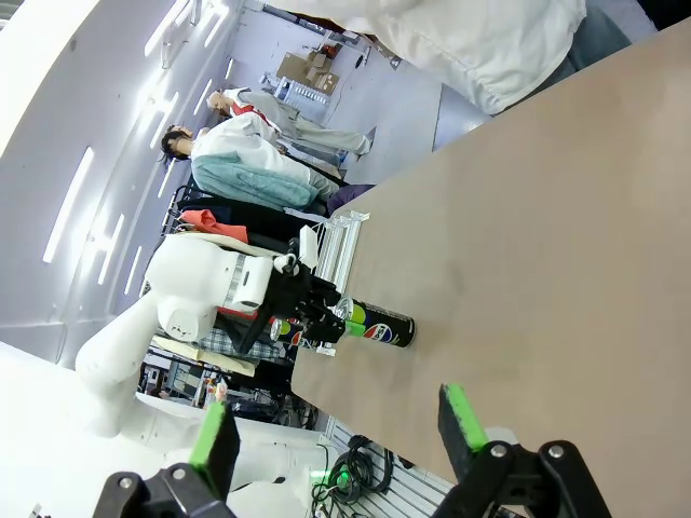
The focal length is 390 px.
[request] camera to point (633, 239) distance pls
[reply] 342 millimeters, roughly.
